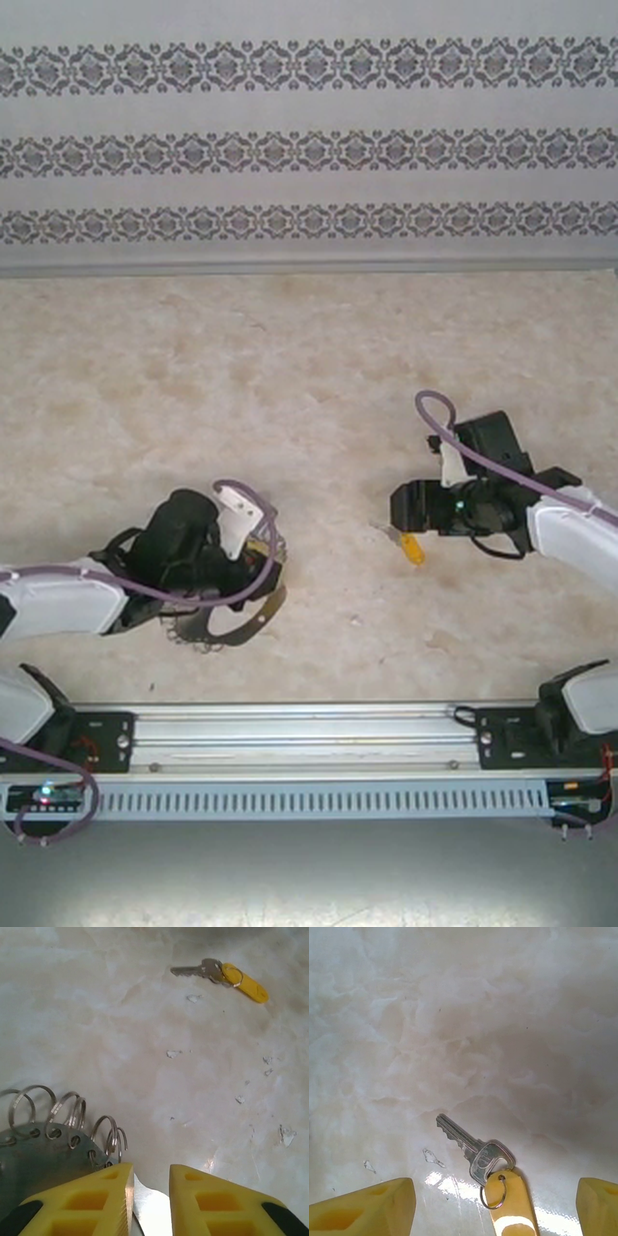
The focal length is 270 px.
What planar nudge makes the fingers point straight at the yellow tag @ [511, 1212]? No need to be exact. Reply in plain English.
Correction is 1 cm right and 4 cm down.
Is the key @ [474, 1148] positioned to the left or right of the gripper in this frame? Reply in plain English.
Left, no doubt.
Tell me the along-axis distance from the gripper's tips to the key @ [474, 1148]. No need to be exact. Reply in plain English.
The key @ [474, 1148] is 5 cm ahead.
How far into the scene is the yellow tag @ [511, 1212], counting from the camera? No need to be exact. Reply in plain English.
Depth: 14 cm.
